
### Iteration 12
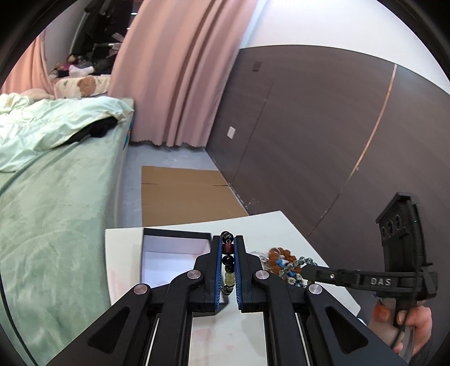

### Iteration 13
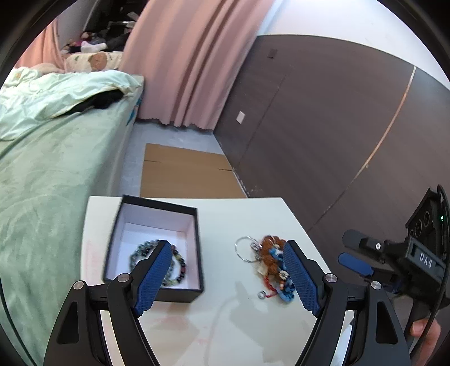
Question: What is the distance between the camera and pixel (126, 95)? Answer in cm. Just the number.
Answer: 61.2

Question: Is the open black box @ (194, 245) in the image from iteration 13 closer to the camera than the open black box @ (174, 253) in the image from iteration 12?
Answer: Yes

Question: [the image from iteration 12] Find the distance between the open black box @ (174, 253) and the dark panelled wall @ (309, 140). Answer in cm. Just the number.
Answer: 78.1

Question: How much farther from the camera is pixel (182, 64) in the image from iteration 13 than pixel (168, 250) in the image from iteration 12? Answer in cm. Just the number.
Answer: 81.1

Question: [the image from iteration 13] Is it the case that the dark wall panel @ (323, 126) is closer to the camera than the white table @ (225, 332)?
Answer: No

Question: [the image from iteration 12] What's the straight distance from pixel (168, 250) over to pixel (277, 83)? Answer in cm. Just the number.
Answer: 111.5

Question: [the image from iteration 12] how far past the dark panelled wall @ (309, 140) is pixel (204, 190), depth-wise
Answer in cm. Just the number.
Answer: 47.2

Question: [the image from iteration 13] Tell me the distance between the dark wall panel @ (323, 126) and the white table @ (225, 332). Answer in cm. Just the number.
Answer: 83.1

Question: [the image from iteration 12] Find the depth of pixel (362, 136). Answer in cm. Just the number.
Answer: 50.9

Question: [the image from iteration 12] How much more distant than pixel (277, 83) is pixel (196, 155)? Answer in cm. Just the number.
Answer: 75.5

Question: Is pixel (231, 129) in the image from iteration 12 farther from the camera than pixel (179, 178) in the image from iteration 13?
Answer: Yes

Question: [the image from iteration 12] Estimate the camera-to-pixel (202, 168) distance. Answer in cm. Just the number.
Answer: 147.6

